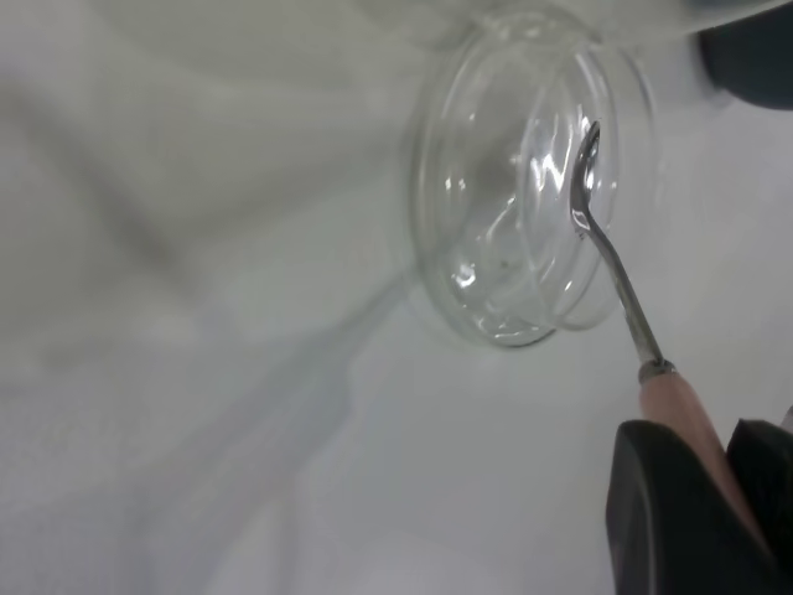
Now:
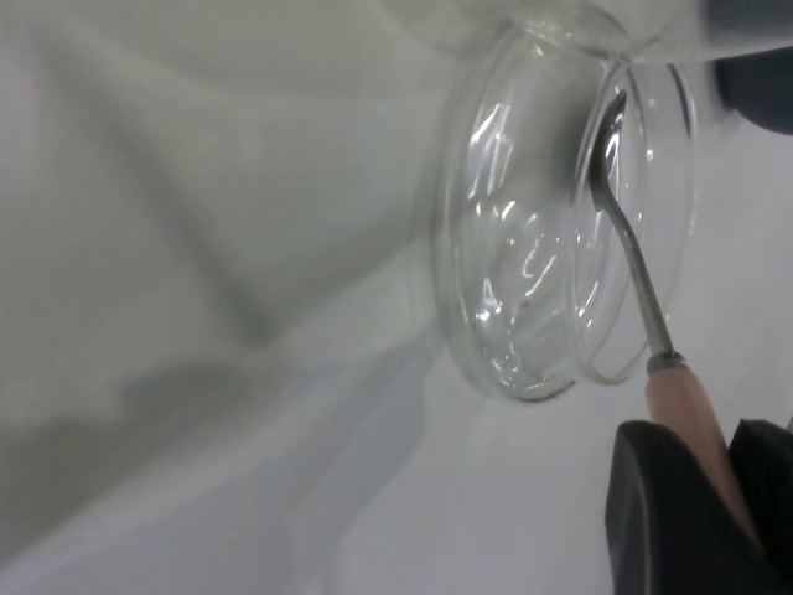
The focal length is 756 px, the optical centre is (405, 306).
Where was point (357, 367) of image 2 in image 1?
[346, 306]
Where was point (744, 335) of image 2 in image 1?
[744, 301]
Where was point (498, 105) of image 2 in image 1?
[472, 90]
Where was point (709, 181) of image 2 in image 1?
[697, 154]
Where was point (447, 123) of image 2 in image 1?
[424, 105]
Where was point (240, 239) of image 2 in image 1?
[246, 200]
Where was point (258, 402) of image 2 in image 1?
[262, 328]
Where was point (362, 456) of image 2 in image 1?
[352, 380]
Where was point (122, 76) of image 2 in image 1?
[152, 75]
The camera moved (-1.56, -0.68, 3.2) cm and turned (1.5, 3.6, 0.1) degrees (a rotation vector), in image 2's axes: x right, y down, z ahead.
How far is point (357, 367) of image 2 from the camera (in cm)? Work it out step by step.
Same point in image 1: (346, 306)
Lens distortion: small
Without the rotation = (346, 306) rotated by (-1.5, -3.6, -0.1) degrees = (298, 326)
Parallax in x = 298 - 357 = -59 px
Pixels from centre = 298 - 405 = -107 px
Depth = (focal length * move right - pixels from centre * move ahead) / parallax = (756 * (-1.56) - (-107) * 3.2) / (-59) = (-1179.36 - (-342.4)) / (-59) = -836.96 / (-59) = 14.2 cm
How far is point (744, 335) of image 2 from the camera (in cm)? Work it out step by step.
Same point in image 1: (744, 301)
Lens distortion: small
Without the rotation = (744, 301) rotated by (-1.5, -3.6, -0.1) degrees = (688, 320)
Parallax in x = 688 - 744 = -56 px
Pixels from centre = 688 - 405 = 283 px
Depth = (focal length * move right - pixels from centre * move ahead) / parallax = (756 * (-1.56) - 283 * 3.2) / (-56) = (-1179.36 - 905.6) / (-56) = -2084.96 / (-56) = 37.2 cm
